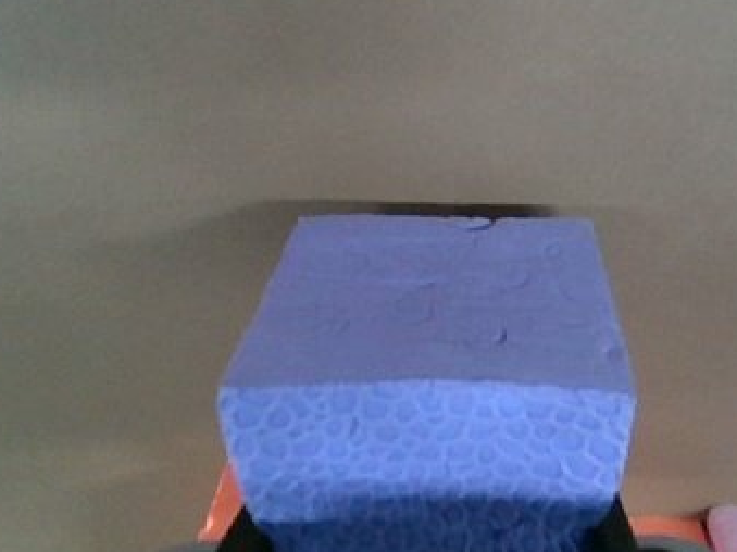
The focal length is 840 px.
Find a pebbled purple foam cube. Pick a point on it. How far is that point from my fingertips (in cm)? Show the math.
Where the fingertips would meet: at (438, 488), depth ≈ 16.4 cm
Pebbled purple foam cube: at (429, 390), depth ≈ 11.5 cm
Forward = object depth − fingertip depth = 11.5 − 16.4 = -4.9 cm
Right of the fingertips ≈ 0.2 cm
Down from the fingertips ≈ -3.1 cm
Straight-line distance = √(forward² + right² + down²) = √((-4.9)² + 0.2² + (-3.1)²) = 5.8 cm
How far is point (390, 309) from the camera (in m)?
0.133
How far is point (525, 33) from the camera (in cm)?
17.3
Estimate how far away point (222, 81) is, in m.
0.177
